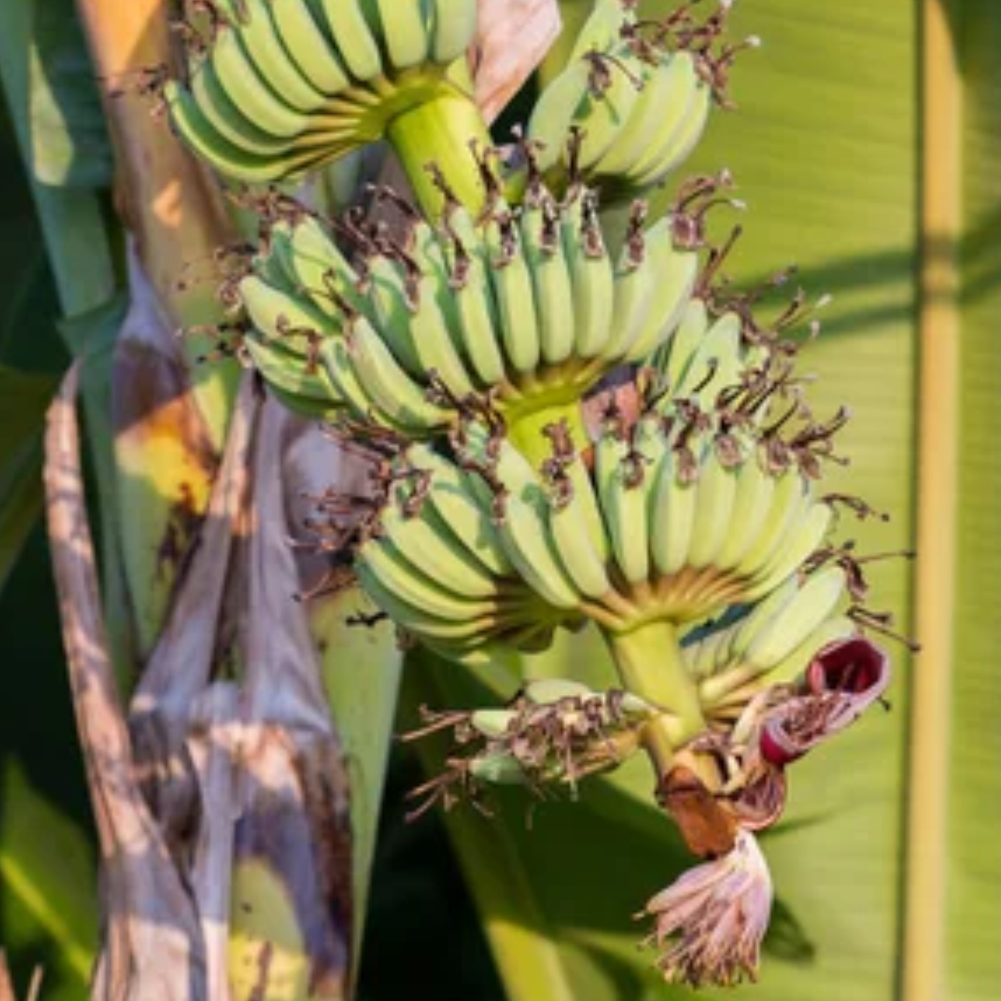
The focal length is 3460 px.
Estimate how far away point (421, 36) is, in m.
2.081
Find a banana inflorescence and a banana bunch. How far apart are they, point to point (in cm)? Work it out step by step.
Banana inflorescence: pixel (537, 376), depth ≈ 199.0 cm
Banana bunch: pixel (593, 533), depth ≈ 191.2 cm
Difference in the image plane ≈ 9.9 cm
Depth difference = 199.0 − 191.2 = 7.8 cm
Straight-line distance = √(difference in the image plane² + depth difference²) = √(9.9² + 7.8²) = 12.6 cm
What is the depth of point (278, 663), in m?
2.678
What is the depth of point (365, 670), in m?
2.762
